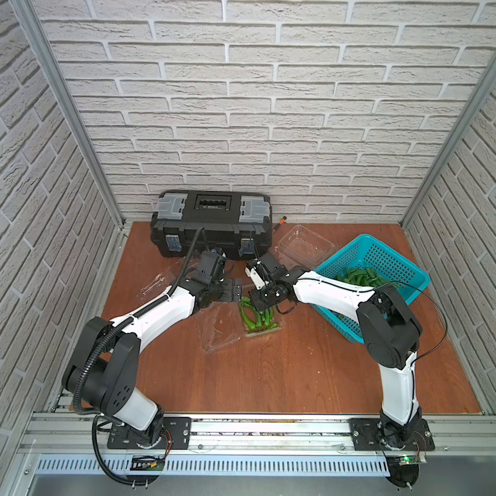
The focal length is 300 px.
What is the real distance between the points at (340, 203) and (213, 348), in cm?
75.2
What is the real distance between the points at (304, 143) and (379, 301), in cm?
64.0
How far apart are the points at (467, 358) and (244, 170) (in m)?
0.947
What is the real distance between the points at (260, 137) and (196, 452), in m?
0.926
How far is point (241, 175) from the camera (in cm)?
110.8
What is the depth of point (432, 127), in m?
0.957
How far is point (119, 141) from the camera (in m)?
1.001
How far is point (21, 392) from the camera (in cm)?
73.7
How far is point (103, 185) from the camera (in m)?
1.100
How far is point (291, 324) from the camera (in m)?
0.953
